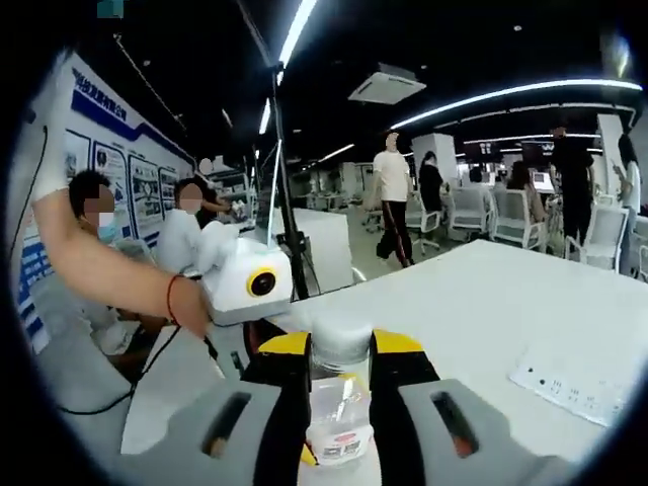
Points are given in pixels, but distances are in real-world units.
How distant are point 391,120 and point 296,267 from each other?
5.10 m

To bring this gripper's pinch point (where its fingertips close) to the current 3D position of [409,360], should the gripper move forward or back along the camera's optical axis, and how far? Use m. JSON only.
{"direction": "back", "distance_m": 0.053}

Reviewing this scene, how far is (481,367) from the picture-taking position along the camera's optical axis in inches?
8.68

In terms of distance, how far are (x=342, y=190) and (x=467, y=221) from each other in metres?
3.42

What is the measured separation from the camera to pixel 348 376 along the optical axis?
0.883 feet

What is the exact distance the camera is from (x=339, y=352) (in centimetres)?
9.6

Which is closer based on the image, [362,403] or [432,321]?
[362,403]

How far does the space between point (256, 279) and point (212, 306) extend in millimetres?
42

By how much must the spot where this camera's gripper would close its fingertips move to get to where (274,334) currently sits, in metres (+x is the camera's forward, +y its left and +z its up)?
(0.047, 0.067, -0.035)

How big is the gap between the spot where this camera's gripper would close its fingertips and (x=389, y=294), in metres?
0.41

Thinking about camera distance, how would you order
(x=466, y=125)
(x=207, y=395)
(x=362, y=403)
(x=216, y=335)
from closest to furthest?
(x=207, y=395), (x=216, y=335), (x=362, y=403), (x=466, y=125)

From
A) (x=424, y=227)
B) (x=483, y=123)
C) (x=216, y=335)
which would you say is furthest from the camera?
(x=483, y=123)

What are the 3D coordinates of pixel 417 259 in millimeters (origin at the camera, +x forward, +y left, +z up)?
(2713, -1098, -314)

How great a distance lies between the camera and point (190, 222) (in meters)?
1.17

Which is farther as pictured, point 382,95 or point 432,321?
point 382,95

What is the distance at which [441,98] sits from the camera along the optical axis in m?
3.26

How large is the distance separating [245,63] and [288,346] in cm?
303.1

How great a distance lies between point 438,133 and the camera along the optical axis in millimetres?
4618

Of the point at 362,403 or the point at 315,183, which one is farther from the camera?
the point at 315,183

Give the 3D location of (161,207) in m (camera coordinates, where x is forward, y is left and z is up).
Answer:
(2.457, 2.694, 0.451)

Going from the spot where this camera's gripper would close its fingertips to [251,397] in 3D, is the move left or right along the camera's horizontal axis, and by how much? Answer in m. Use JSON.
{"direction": "left", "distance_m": 0.038}

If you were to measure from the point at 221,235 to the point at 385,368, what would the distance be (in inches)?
5.95

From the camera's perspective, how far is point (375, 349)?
89 mm

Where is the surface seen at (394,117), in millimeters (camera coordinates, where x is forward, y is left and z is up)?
(4430, -1403, 2844)

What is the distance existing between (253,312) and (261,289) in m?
0.02

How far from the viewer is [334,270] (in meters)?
1.99

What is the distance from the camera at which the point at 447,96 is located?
3147 millimetres
